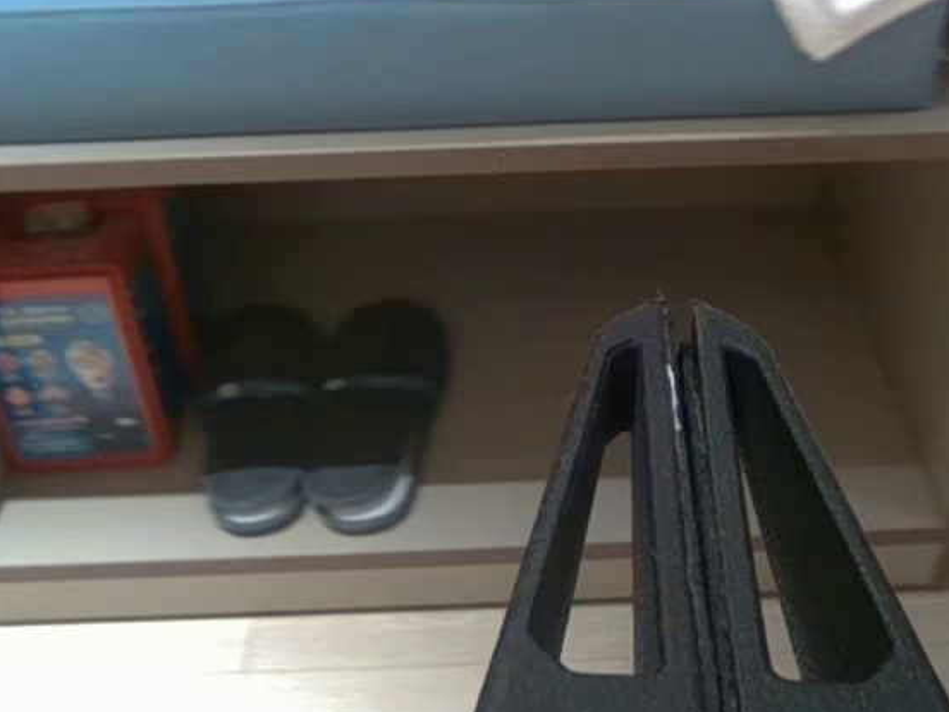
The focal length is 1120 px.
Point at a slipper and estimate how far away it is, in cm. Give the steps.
Location: (387, 362)
Edge pixels: (322, 403), (429, 430)
Apparent size = sqrt((429 - 322)**2 + (430 - 403)**2) = 110 px
Physical size ~ 9.5 cm
Depth = focal length * physical size / apparent size = 1120 * 9.5 / 110 = 96.7 cm
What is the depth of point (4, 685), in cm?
88.1
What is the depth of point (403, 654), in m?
0.904
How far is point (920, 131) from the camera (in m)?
0.677
